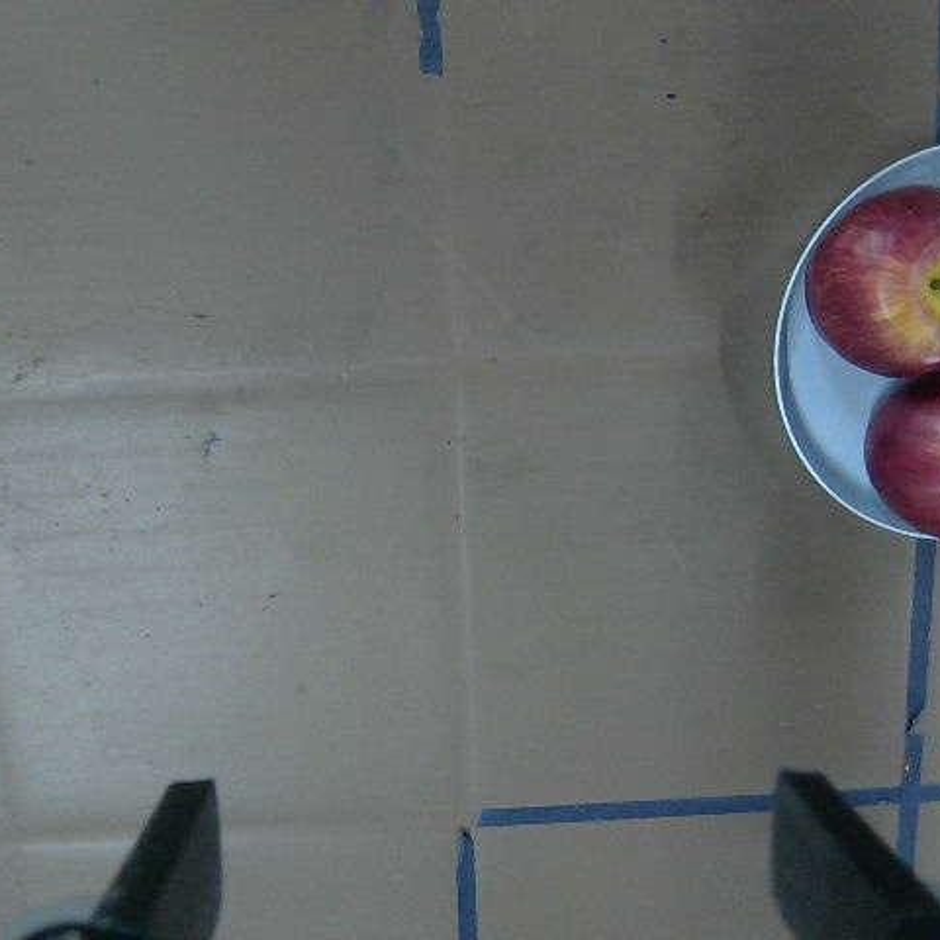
Work out how the tool tip must move in its own frame to touch the plate at (825, 396).
Right 17.7 cm / up 6.5 cm / forward 28.1 cm.
Side offset from my fingertips to the apple at (913, 275)?
Right 18.0 cm.
What advance is still needed to bring the fingertips level with the apple at (913, 275)?
21.4 cm.
